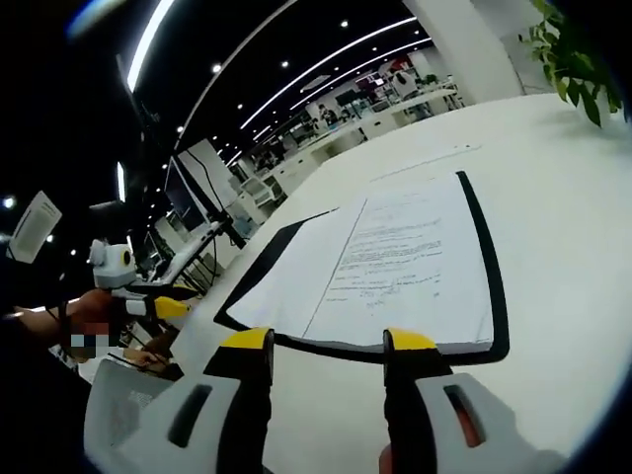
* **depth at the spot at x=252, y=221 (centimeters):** 403.7
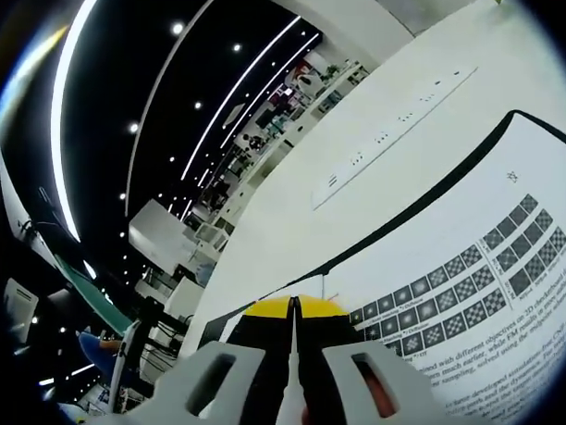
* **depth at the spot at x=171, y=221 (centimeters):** 416.6
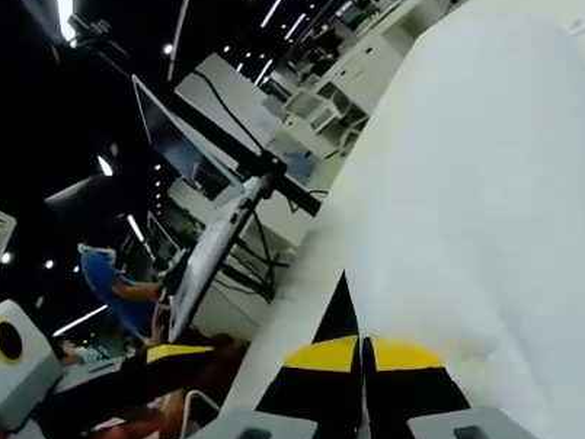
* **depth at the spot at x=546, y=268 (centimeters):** 12.6
